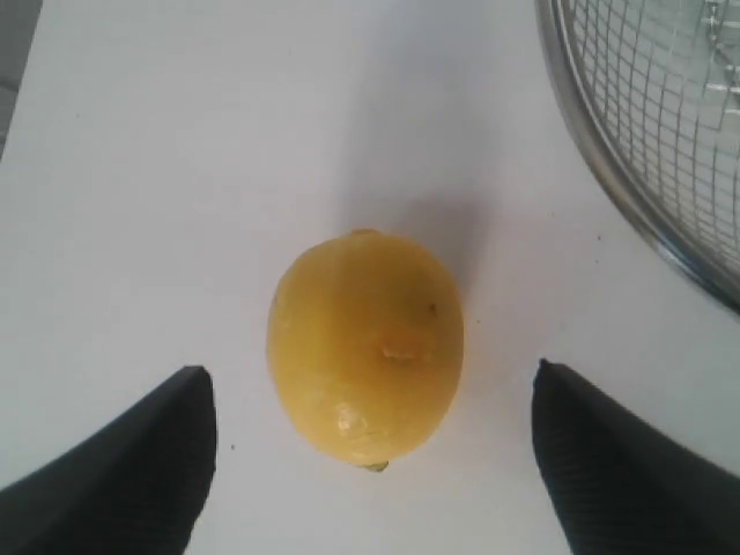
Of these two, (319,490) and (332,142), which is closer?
(319,490)

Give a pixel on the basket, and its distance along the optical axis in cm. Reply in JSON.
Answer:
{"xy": [619, 191], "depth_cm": 12.4}

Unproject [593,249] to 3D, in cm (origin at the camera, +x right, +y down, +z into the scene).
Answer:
(7.3, -0.1, 18.5)

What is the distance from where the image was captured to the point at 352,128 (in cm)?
22.4

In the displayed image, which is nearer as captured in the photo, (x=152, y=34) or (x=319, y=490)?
(x=319, y=490)

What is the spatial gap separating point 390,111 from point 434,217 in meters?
0.05

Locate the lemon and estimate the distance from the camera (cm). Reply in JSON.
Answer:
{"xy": [367, 345], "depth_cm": 14.9}

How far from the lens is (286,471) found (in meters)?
0.21

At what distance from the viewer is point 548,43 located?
135mm

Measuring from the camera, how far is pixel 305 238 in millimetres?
224

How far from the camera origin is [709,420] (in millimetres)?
165

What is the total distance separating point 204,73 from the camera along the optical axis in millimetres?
258

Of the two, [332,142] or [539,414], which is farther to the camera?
[332,142]

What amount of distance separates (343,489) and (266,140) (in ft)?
0.46

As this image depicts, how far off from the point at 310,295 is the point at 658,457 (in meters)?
0.10

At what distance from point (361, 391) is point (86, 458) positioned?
7.8cm

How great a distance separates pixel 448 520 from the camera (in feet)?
0.62

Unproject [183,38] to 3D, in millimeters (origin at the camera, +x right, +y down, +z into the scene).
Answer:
(-86, -99, 266)

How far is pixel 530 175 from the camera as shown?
196 millimetres
